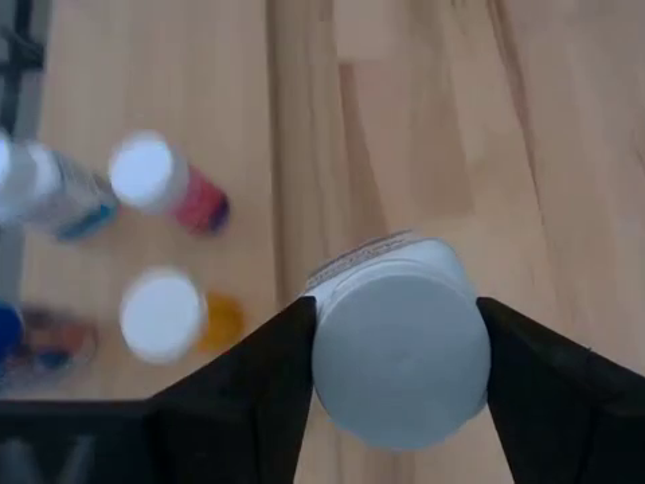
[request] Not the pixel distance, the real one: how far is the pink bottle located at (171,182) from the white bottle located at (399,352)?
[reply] 19.3 cm
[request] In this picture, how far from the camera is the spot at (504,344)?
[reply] 8.4 cm
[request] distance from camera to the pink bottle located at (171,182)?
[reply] 24.6 cm
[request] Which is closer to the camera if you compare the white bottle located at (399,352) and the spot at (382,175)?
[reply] The white bottle located at (399,352)
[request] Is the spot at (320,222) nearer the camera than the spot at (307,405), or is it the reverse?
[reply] The spot at (307,405)
